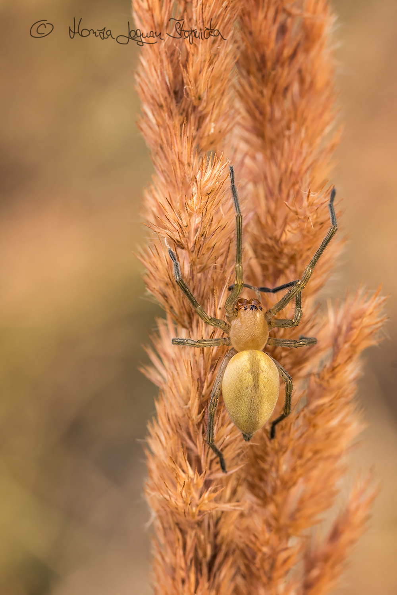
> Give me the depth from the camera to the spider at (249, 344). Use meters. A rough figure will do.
It's 0.05 meters away.
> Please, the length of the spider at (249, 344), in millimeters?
Best guess, 25 millimeters.
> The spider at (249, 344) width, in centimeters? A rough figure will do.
It measures about 1 centimeter.
